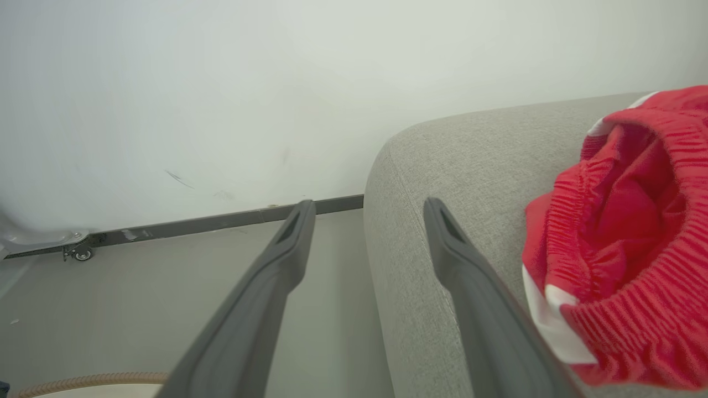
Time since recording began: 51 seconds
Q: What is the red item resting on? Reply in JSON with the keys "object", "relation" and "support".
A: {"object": "red item", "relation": "on", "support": "grey upholstered furniture"}
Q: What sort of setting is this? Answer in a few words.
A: indoors, beside a pale wall
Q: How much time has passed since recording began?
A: 51 seconds have passed since recording began.
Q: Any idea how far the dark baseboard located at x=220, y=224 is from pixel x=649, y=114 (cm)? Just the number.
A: 83.8
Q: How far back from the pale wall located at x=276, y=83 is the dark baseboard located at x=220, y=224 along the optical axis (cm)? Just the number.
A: 20.4
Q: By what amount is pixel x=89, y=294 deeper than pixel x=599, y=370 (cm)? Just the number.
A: 53.4
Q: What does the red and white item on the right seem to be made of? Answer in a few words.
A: soft, gathered fabric
